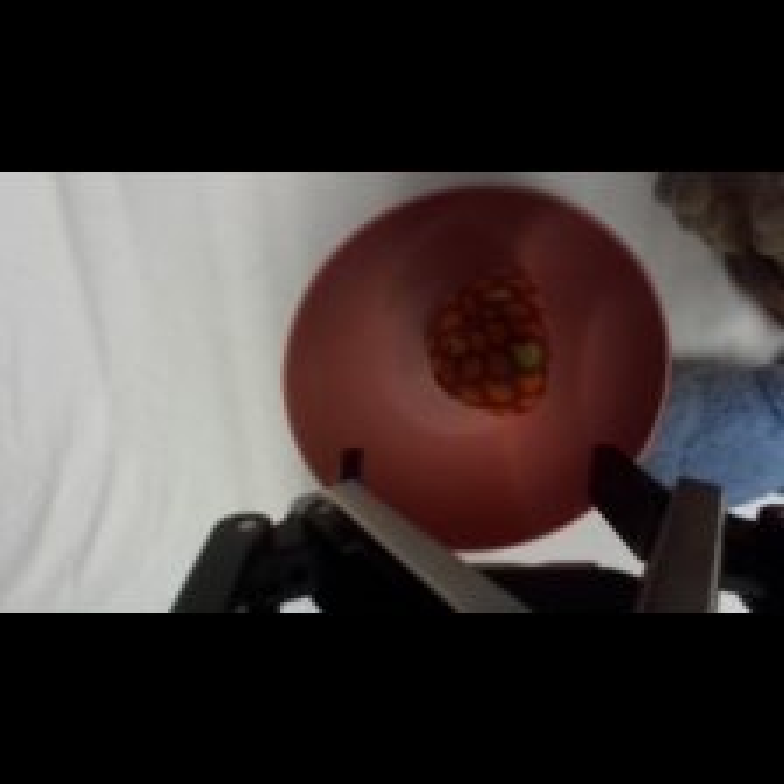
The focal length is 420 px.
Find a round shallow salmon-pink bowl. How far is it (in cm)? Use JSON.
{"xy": [369, 334], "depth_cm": 23.2}
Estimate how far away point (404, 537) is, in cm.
8.9
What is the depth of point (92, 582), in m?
0.301
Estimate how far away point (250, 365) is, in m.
0.248
